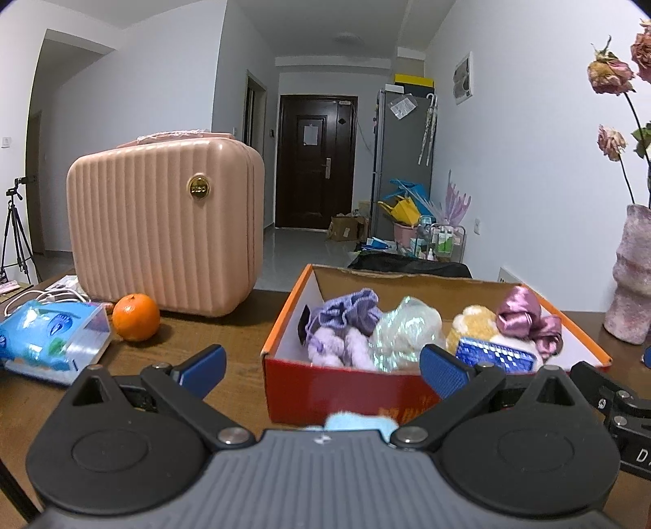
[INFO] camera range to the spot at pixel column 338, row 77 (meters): 3.909
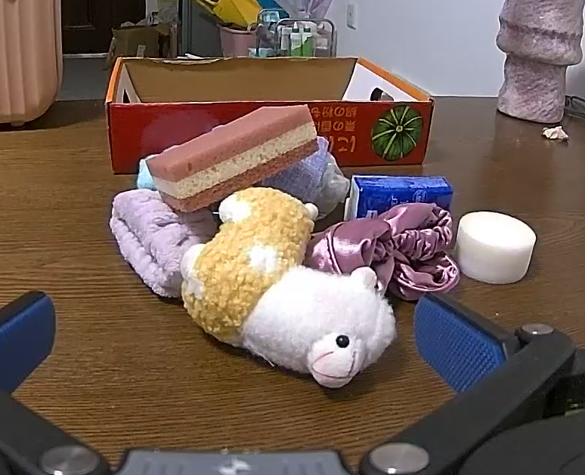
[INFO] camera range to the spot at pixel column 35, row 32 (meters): 0.561
